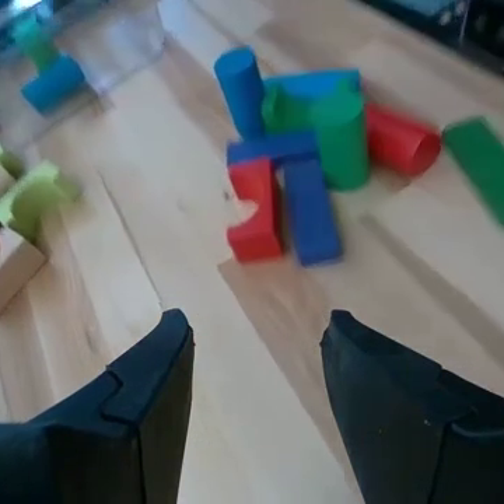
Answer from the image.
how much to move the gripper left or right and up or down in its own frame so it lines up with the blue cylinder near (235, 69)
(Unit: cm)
In the end effector's frame, pointing the fingers straight at the blue cylinder near (235, 69) calls for a shift of 0.3 cm to the right and 7.0 cm up.
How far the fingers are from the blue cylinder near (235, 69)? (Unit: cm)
approx 24.3 cm
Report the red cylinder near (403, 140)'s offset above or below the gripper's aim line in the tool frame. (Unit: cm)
The TCP, moving up or down in gripper coordinates to center on the red cylinder near (403, 140), needs to go 2.8 cm up.
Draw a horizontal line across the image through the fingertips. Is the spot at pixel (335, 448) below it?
Yes.
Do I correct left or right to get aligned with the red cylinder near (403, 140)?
Hmm, right.
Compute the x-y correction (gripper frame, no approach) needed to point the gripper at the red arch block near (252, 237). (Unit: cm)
Go 1.2 cm to the right and 2.6 cm down.
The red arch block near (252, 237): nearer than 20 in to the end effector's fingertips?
Yes.
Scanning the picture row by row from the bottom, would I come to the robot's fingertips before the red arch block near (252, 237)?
Yes.
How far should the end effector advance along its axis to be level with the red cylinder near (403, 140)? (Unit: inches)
Still 7.2 in.
